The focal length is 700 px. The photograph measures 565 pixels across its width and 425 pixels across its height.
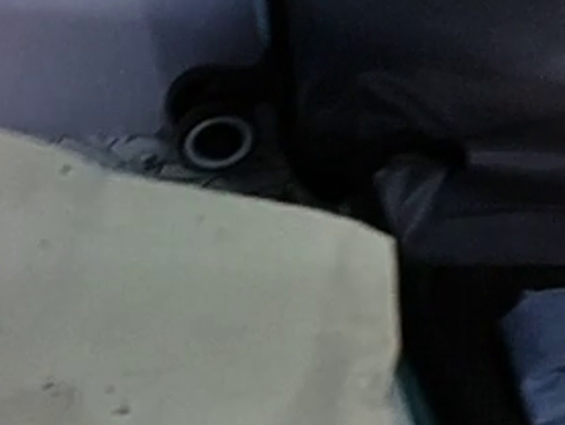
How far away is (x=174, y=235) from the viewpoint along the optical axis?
26.8cm

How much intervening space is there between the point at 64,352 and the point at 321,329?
10.1 cm

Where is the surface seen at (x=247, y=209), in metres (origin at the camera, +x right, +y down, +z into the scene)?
(-0.014, -0.001, 0.284)

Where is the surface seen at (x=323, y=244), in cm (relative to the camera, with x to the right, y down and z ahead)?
(1.7, 1.3, 29.3)

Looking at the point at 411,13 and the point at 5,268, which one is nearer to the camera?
the point at 5,268

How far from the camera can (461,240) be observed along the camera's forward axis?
1.449ft

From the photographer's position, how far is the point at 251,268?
0.276 metres

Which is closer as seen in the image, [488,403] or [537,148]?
[488,403]

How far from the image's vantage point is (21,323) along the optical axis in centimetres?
22.6

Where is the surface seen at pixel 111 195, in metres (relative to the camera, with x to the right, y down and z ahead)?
(-0.066, -0.007, 0.261)

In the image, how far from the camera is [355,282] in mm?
290

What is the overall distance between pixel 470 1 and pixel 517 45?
2.46 inches

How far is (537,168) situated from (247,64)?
0.665 ft

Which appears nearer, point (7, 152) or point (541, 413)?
point (7, 152)

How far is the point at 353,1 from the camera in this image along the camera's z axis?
15.00 inches

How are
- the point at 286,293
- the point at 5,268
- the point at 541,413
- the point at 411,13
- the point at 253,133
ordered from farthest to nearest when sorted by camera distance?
the point at 253,133
the point at 411,13
the point at 541,413
the point at 286,293
the point at 5,268

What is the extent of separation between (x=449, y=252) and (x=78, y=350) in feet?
0.894

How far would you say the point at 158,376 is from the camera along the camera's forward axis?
0.246 m

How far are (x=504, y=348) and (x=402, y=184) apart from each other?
0.109 meters

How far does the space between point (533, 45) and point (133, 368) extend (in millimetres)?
354

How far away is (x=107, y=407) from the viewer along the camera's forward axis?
0.235 m

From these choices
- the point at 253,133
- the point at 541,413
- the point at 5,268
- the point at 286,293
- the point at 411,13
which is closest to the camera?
the point at 5,268

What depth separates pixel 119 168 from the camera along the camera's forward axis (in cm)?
45.6
